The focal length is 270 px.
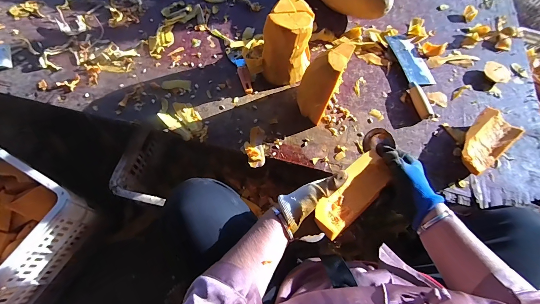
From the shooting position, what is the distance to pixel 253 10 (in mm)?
808

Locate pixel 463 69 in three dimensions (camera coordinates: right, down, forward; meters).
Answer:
(0.531, -0.225, 0.738)

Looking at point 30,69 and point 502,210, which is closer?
point 502,210

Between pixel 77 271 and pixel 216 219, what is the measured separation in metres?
0.630

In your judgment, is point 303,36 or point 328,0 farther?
point 328,0

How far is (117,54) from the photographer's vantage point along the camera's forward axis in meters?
0.693

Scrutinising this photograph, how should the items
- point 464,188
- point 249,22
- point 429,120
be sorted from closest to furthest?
point 464,188 → point 429,120 → point 249,22

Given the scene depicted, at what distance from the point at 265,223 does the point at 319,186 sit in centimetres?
10.1

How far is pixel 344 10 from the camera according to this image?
0.788 metres

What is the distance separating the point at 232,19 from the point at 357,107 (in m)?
0.442

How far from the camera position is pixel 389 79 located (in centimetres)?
72.2

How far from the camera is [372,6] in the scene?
2.381 ft

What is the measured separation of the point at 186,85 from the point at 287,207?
1.421 feet

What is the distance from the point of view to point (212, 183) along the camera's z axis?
47.8 cm

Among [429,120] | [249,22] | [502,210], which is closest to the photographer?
[502,210]

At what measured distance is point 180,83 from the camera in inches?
26.58

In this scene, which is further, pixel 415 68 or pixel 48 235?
pixel 415 68

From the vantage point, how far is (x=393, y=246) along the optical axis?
2.659 ft

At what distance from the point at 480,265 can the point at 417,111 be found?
1.361ft

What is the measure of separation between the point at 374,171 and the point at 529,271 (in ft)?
1.114

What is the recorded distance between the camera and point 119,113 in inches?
24.89

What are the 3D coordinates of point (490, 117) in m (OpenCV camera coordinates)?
(0.509, -0.080, 0.618)

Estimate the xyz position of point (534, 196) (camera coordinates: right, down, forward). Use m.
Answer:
(0.576, 0.097, 0.585)
